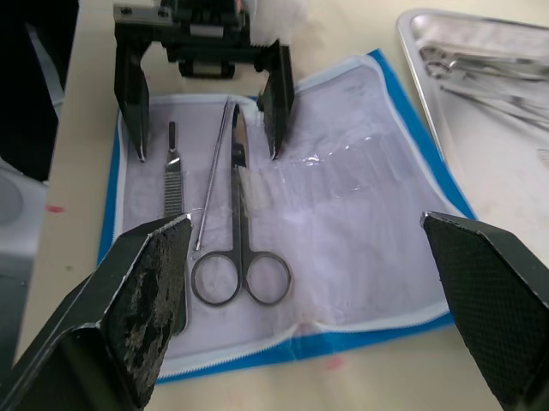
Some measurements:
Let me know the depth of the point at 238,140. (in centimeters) 20.3 centimeters
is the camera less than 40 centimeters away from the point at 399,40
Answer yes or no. Yes
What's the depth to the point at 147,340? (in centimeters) 6.8 centimeters
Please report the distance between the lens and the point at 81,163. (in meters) 0.184 meters
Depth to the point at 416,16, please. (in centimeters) 29.1 centimeters
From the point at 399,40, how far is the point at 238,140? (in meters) 0.189 meters
